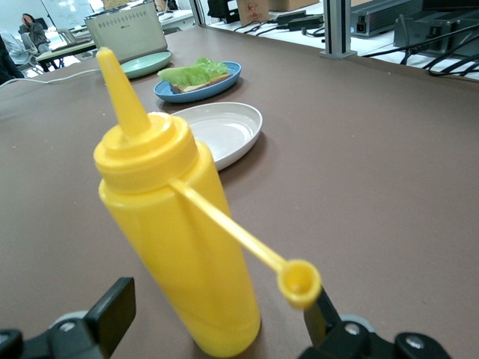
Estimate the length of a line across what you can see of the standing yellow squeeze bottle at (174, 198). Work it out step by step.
Real size ≈ 4.5 cm
Endpoints: (123, 232), (216, 171)
Apparent size = √((216 - 123)² + (232 - 171)²) = 111 px
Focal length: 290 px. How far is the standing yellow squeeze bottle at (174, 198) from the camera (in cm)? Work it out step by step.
Distance = focal length · real size / apparent size = 290 · 4.5 / 111 = 11.8 cm
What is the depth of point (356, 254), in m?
0.224
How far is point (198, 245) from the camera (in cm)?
12.0
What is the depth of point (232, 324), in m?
0.163
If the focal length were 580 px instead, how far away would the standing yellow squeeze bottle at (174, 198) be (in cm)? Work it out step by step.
Distance = focal length · real size / apparent size = 580 · 4.5 / 111 = 23.5 cm
